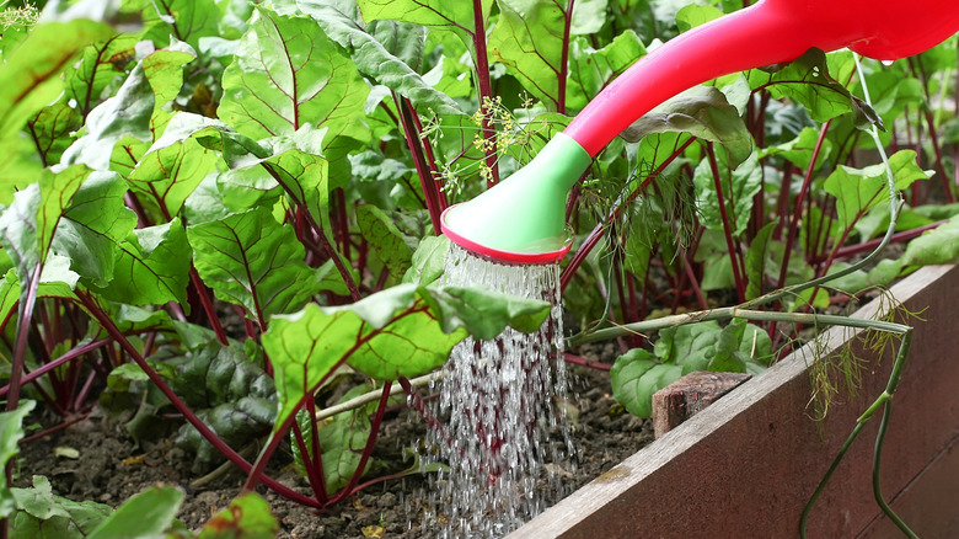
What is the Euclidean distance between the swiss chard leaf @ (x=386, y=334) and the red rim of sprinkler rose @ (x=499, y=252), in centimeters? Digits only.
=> 10.9
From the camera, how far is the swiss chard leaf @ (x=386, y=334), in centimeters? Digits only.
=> 81.9
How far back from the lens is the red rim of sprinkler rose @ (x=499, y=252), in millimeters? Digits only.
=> 888
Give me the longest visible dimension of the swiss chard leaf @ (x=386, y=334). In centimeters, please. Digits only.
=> 16.0
